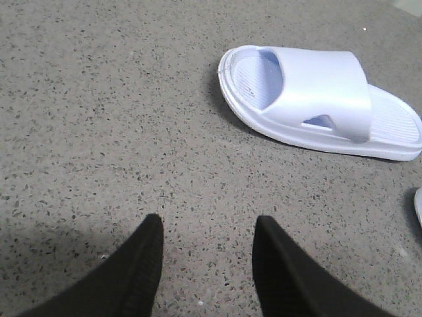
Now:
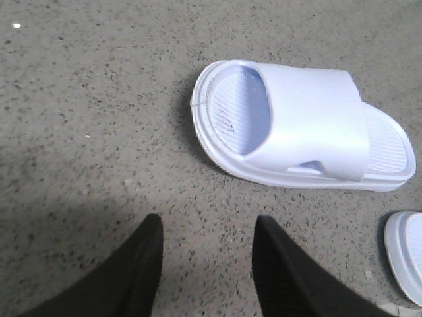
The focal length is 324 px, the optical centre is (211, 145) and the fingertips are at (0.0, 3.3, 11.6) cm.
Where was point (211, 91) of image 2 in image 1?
[234, 64]
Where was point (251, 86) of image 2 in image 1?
[268, 68]
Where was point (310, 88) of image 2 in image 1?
[317, 62]
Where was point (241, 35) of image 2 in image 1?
[259, 35]
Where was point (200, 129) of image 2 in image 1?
[225, 88]
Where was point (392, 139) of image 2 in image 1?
[403, 117]
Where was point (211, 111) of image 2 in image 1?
[235, 78]
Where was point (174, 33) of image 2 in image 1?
[203, 31]
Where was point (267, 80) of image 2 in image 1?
[280, 57]
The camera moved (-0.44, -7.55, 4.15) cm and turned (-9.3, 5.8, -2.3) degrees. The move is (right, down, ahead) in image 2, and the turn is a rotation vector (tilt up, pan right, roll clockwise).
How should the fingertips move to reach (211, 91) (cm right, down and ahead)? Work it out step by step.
In image 1: (234, 64)
Lens distortion: small
With the camera's turn undone = (234, 64) rotated by (9.3, -5.8, 2.3) degrees = (206, 6)
Parallax in y = 6 - 91 = -85 px
Pixels from centre = 6 - 145 = -139 px
Depth = (focal length * move down - pixels from centre * move ahead) / parallax = (324 * (-7.55) - (-139) * 4.15) / (-85) = (-2446.2 - (-576.85)) / (-85) = -1869.35 / (-85) = 22.0 cm
Right of the camera = (x - centre x) * depth / focal length = (211 - 211) * 22.0 / 324 = 0.0 cm
Down from the camera = (y - centre y) * depth / focal length = (91 - 145) * 22.0 / 324 = -3.7 cm
From the fingertips = (right, down, depth) - fingertips = (0.0, -3.7, 22.0) - (0.0, 3.3, 11.6) = (0.0, -7.0, 10.4) cm
Between the fingers? no
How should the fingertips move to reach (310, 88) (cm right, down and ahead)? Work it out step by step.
In image 1: (317, 62)
Lens distortion: small
With the camera's turn undone = (317, 62) rotated by (9.3, -5.8, 2.3) degrees = (291, 10)
Parallax in y = 10 - 88 = -78 px
Pixels from centre = 10 - 145 = -135 px
Depth = (focal length * move down - pixels from centre * move ahead) / parallax = (324 * (-7.55) - (-135) * 4.15) / (-78) = (-2446.2 - (-560.25)) / (-78) = -1885.95 / (-78) = 24.2 cm
Right of the camera = (x - centre x) * depth / focal length = (310 - 211) * 24.2 / 324 = 7.4 cm
Down from the camera = (y - centre y) * depth / focal length = (88 - 145) * 24.2 / 324 = -4.3 cm
From the fingertips = (right, down, depth) - fingertips = (7.4, -4.3, 24.2) - (0.0, 3.3, 11.6) = (7.4, -7.6, 12.6) cm
Between the fingers? no
